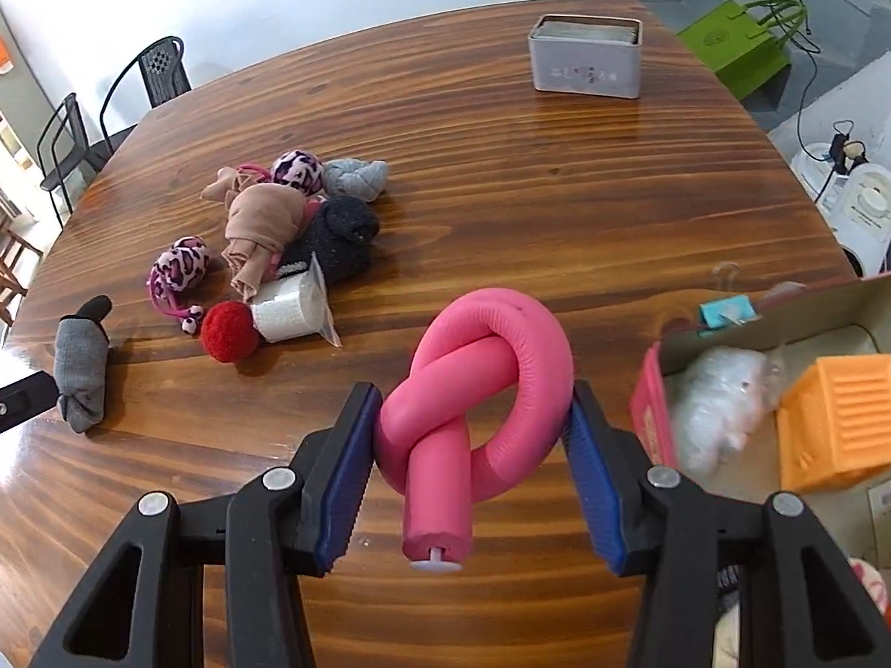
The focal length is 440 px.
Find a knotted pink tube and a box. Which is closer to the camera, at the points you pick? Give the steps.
Knotted pink tube: pixel (492, 339), depth ≈ 11.8 cm
Box: pixel (576, 52), depth ≈ 36.7 cm
Depths: 11.8 < 36.7
Answer: knotted pink tube
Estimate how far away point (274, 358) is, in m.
0.274
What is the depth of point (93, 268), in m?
0.403
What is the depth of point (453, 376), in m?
0.109
